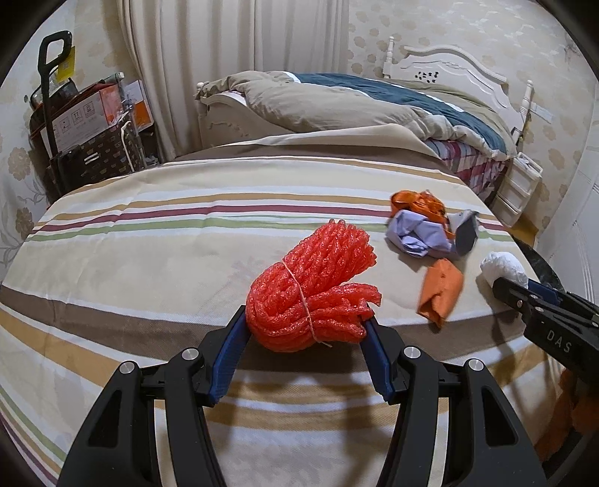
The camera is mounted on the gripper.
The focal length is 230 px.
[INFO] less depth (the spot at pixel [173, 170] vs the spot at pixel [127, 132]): The spot at pixel [173, 170]
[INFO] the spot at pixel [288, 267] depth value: 11 cm
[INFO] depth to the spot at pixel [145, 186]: 25 cm
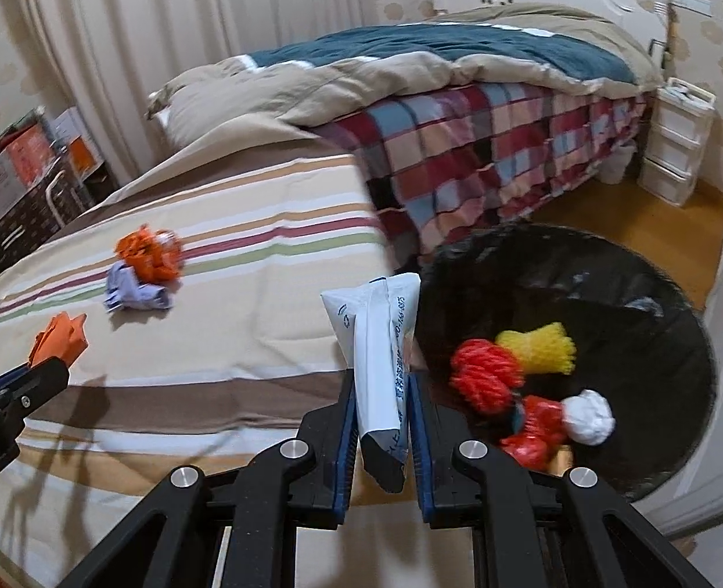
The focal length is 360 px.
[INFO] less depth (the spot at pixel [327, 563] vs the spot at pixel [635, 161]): The spot at pixel [327, 563]
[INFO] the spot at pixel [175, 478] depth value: 6 cm
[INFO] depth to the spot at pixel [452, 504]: 6 cm
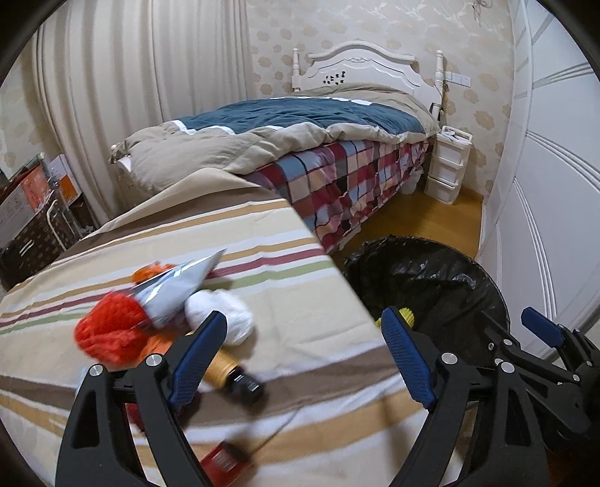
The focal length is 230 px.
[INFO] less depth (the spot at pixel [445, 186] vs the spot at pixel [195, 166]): The spot at pixel [195, 166]
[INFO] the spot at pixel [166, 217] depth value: 31 cm
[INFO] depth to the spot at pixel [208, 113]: 108 cm
